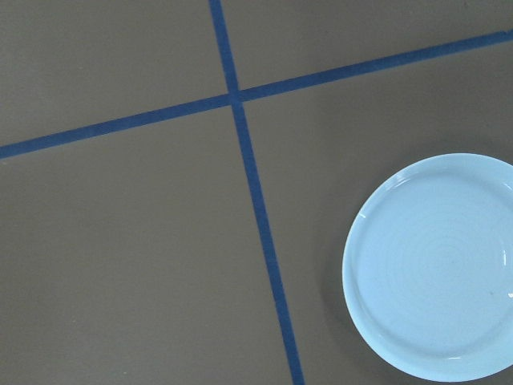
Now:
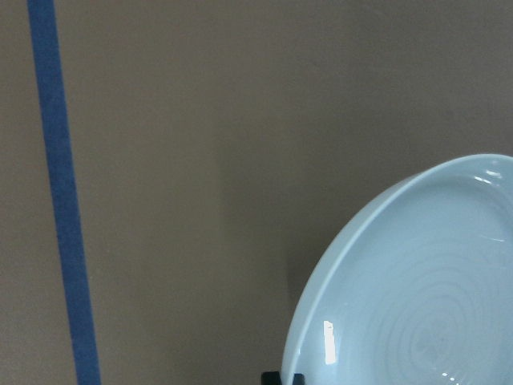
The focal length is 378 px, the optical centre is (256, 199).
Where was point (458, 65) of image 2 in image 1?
[493, 103]
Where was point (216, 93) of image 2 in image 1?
[331, 158]
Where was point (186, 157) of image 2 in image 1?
[320, 197]
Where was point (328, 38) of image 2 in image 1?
[395, 110]
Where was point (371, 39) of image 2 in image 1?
[424, 103]
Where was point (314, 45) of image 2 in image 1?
[387, 117]
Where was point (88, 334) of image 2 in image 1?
[282, 300]
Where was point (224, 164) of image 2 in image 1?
[342, 197]
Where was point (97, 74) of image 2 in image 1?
[268, 162]
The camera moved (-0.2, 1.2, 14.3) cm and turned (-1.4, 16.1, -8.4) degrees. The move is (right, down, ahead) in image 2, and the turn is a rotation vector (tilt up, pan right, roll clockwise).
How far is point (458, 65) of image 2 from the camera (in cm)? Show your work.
Match in image 1: (493, 103)
Lens distortion: small
Without the rotation = (493, 103) rotated by (1.4, -16.1, 8.4) degrees = (376, 130)
Disparity in x = 376 - 458 = -82 px
Pixels from centre = 376 - 256 = 120 px
Depth = (focal length * move right - pixels from centre * move ahead) / disparity = (378 * (-0.2) - 120 * 14.3) / (-82) = (-75.6 - 1716) / (-82) = -1791.6 / (-82) = 21.8 cm
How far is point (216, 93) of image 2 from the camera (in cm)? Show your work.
Match in image 1: (331, 158)
Lens distortion: small
Without the rotation = (331, 158) rotated by (1.4, -16.1, 8.4) degrees = (230, 153)
Disparity in y = 153 - 93 = 60 px
Pixels from centre = 153 - 199 = -46 px
Depth = (focal length * move down - pixels from centre * move ahead) / disparity = (378 * 1.2 - (-46) * 14.3) / 60 = (453.6 - (-657.8)) / 60 = 1111.4 / 60 = 18.5 cm
